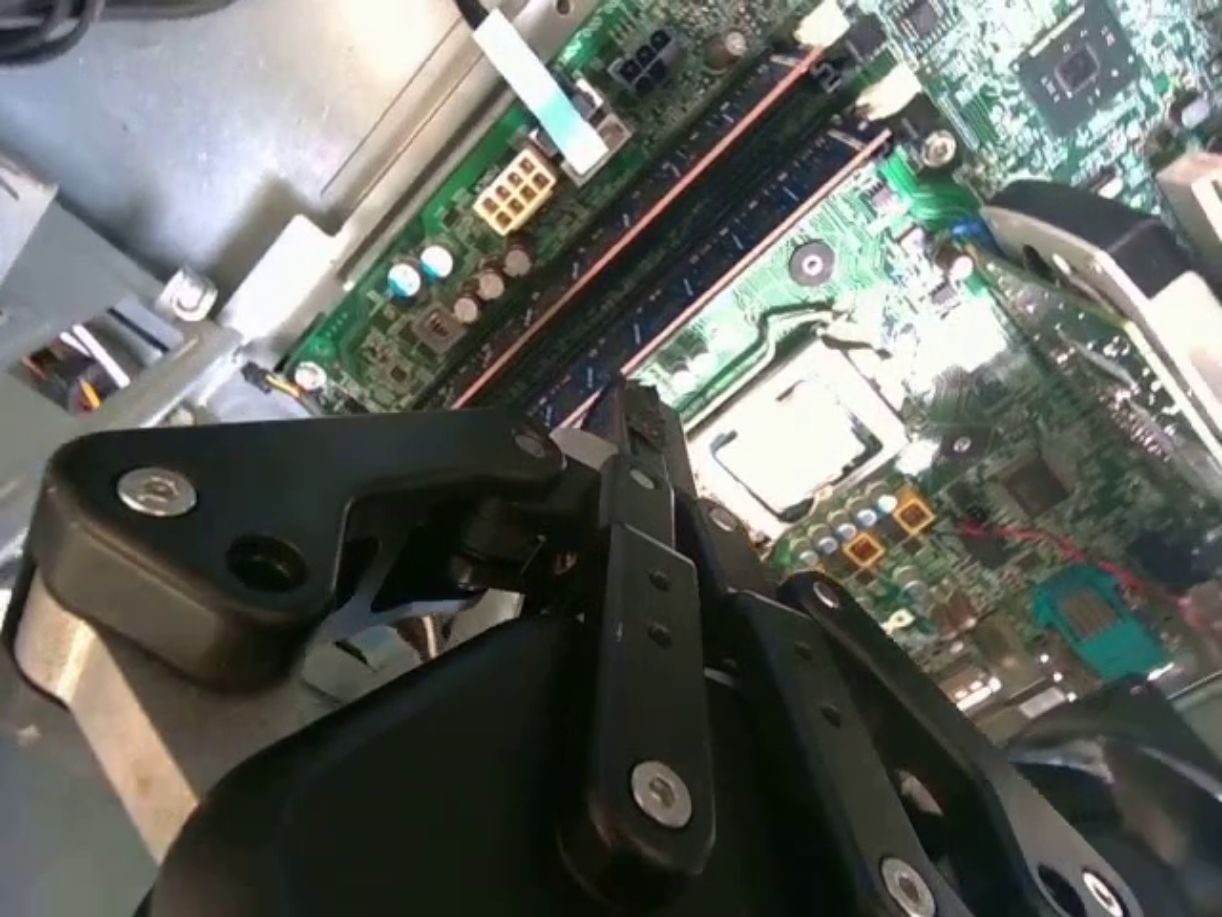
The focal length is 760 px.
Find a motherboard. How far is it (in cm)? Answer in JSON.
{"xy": [930, 428], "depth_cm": 22.3}
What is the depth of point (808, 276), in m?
0.198
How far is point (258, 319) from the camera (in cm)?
20.8
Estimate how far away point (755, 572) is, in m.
0.111
